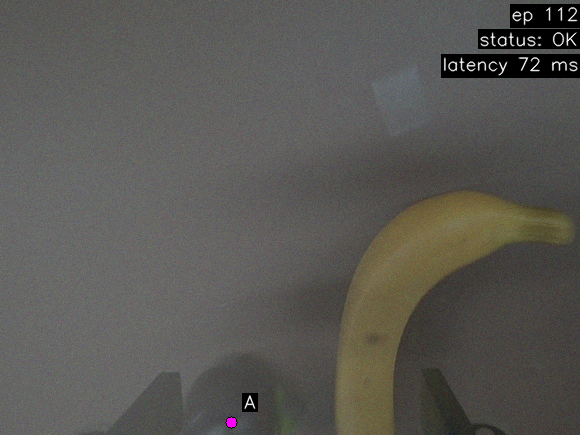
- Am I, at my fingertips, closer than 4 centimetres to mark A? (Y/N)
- N
